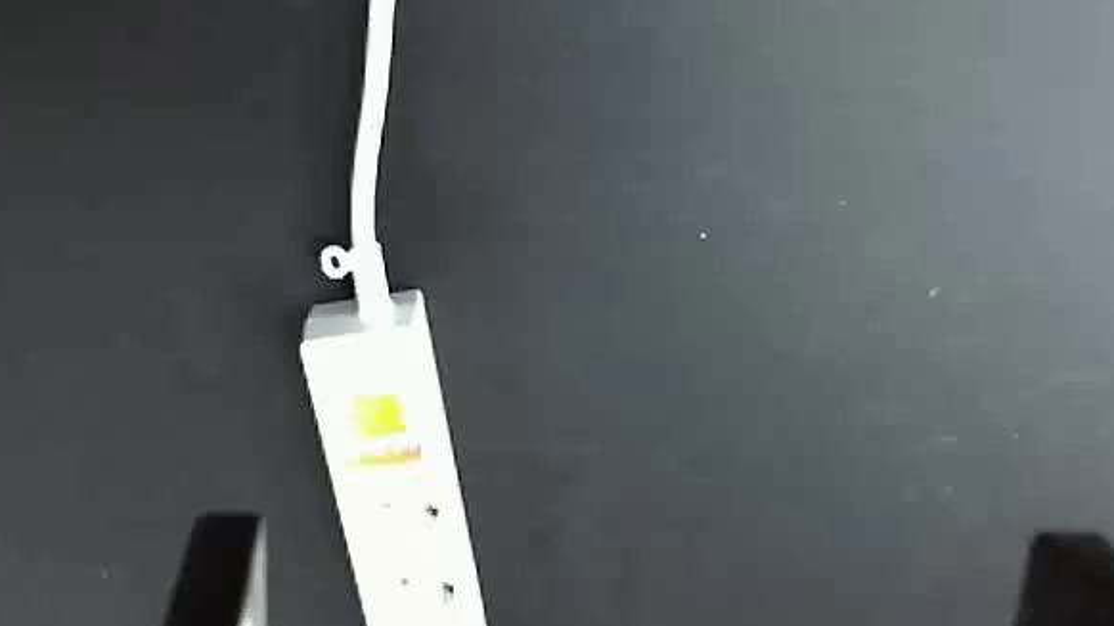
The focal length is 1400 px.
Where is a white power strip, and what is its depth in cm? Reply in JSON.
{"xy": [370, 358], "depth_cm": 56.4}
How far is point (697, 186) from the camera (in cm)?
56.0
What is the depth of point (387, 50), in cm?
53.6
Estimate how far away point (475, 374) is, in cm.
60.8
